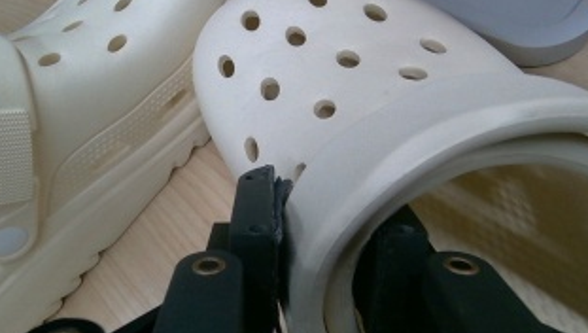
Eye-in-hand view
1. Which is the closer of the two, the spot at pixel 80,269 or the spot at pixel 282,129?
The spot at pixel 282,129.
2. Where along the depth axis is the spot at pixel 430,131, counting from the camera, in centimeters?
Around 7.6 cm.
3. Report the depth value at the spot at pixel 534,292. Report lengths in centimeters.
Around 13.2 cm.
